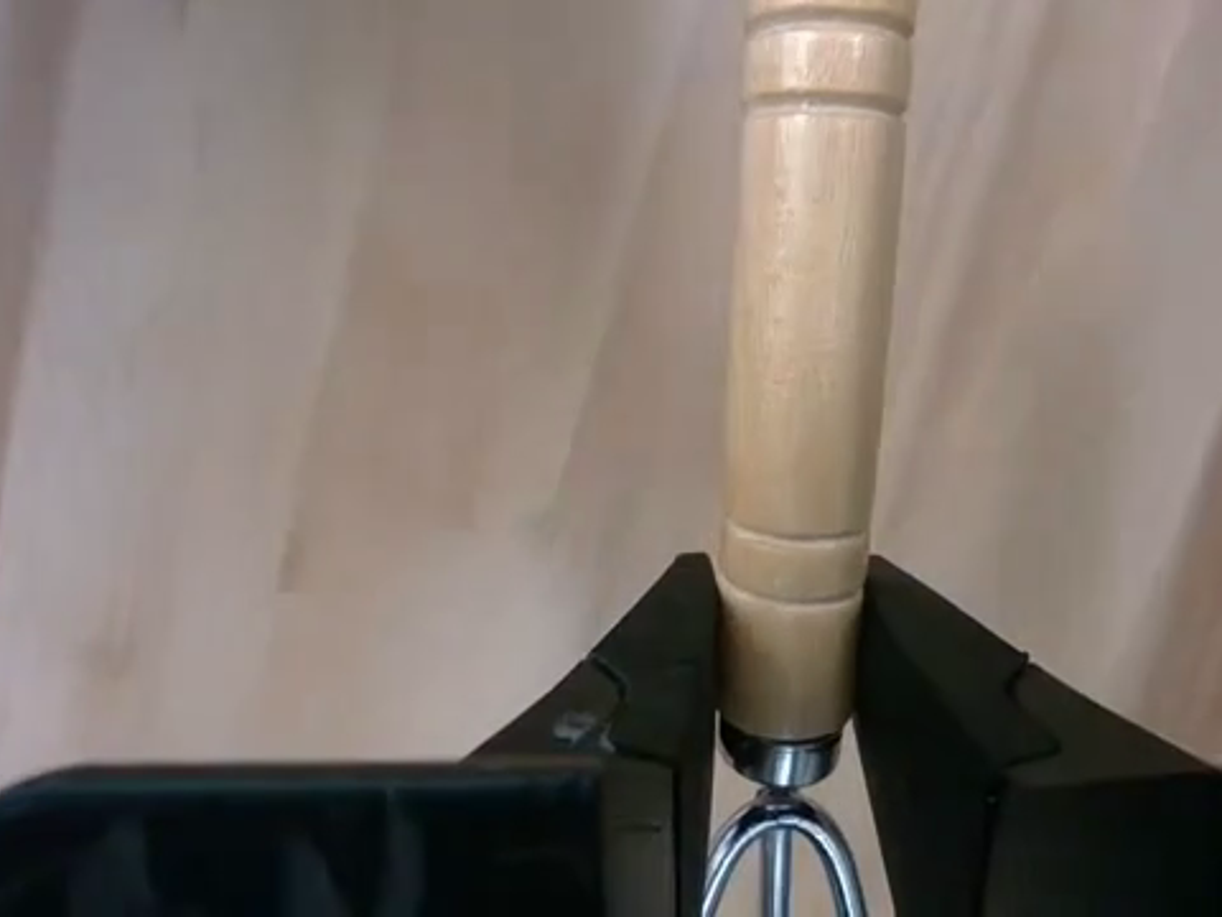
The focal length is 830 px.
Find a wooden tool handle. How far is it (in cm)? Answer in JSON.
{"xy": [828, 47], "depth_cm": 7.2}
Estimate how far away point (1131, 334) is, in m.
0.169
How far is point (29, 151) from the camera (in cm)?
12.2
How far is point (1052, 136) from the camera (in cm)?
15.6
